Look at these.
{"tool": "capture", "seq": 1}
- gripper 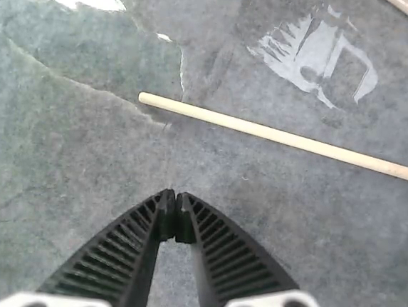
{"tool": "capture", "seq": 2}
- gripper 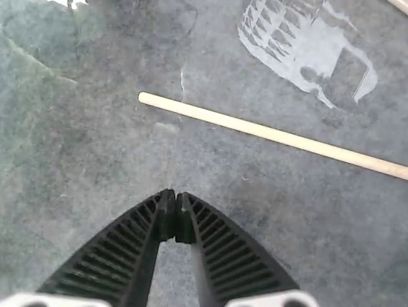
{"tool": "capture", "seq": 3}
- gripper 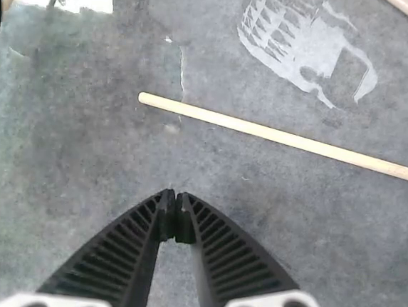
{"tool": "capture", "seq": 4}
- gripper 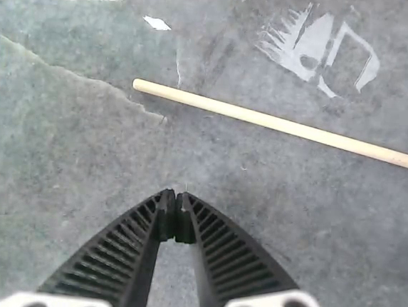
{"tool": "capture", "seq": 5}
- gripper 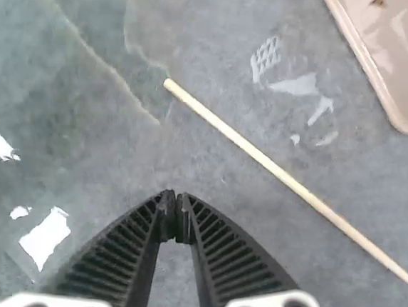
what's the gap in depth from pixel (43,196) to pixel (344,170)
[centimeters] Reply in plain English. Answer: 3.4cm, approximately.
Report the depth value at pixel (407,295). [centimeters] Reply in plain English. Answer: I'd estimate 21.0cm.
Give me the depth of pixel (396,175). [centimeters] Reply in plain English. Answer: Estimated at 21.9cm.
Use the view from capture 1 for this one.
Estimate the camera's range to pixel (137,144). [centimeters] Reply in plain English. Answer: Roughly 16.9cm from the viewpoint.
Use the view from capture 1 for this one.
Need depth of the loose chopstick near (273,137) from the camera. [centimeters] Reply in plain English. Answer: 16.3cm.
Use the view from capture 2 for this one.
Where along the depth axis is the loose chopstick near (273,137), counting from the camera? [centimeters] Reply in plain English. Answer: 16.3cm from the camera.
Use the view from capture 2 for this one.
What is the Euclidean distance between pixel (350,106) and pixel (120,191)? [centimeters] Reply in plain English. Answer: About 12.3cm, straight-line.
